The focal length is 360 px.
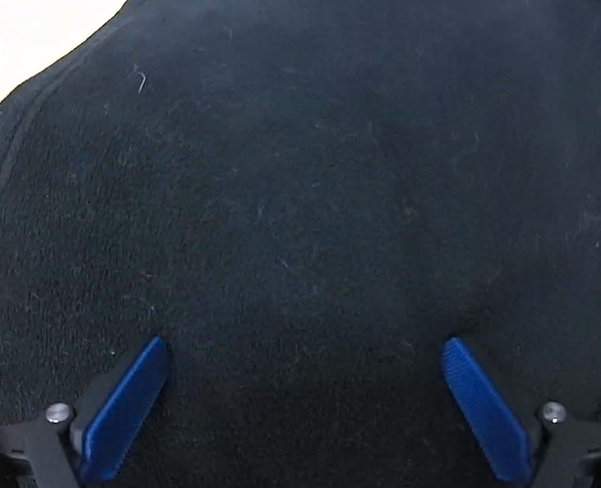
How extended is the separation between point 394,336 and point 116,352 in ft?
0.36

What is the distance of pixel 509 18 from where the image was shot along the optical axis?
15.8cm

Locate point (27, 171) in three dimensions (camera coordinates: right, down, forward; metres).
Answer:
(-0.157, -0.041, 0.157)

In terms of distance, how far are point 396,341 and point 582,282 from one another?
0.09m

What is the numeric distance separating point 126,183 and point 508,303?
0.569 ft

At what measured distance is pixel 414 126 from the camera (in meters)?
0.15

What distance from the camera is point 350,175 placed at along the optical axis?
0.14 metres

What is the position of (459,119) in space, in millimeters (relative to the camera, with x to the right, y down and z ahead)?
(73, -57, 145)

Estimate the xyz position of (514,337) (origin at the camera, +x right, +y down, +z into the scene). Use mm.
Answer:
(84, 37, 118)

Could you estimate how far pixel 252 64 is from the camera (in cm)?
16.4

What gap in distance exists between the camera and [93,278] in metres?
0.14

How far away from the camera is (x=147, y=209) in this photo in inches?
5.70

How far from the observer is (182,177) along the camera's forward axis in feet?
0.49

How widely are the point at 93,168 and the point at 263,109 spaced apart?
0.295 feet

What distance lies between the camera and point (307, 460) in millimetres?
113

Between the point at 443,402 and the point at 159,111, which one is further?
the point at 159,111

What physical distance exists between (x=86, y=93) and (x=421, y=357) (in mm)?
222

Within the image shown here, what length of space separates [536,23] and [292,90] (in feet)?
0.55

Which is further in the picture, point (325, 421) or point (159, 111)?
point (159, 111)

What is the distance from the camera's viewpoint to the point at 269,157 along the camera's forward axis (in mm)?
148
